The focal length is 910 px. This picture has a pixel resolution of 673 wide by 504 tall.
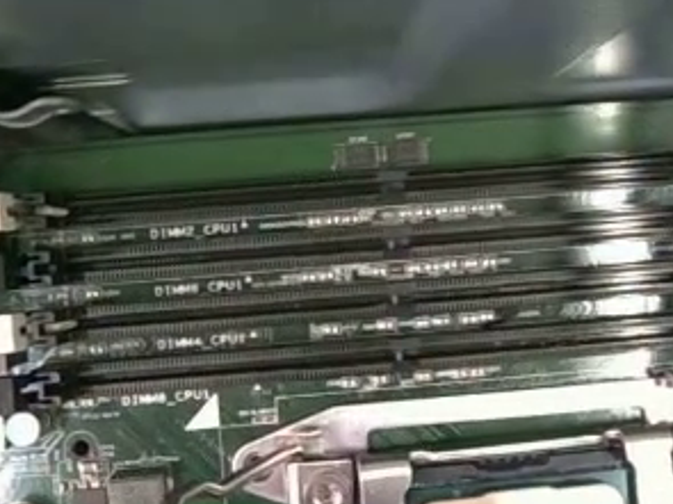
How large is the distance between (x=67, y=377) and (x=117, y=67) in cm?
6.0

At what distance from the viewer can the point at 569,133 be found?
170 mm

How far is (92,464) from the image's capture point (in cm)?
16.5

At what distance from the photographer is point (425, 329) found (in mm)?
168

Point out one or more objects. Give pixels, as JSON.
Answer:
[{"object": "wire lever", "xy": [217, 489]}]

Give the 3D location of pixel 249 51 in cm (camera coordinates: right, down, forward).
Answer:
(-1.2, -2.9, 13.0)

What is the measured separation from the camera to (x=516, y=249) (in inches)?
6.65

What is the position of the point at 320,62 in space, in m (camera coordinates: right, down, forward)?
(-0.003, -0.029, 0.140)

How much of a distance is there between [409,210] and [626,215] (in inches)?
1.60

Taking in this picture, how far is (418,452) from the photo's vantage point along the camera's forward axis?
0.544ft

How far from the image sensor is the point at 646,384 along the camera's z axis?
6.70 inches

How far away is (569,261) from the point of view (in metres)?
0.170

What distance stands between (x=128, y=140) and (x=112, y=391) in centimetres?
4.6

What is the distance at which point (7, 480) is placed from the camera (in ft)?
0.540

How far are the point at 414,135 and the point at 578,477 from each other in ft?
0.228
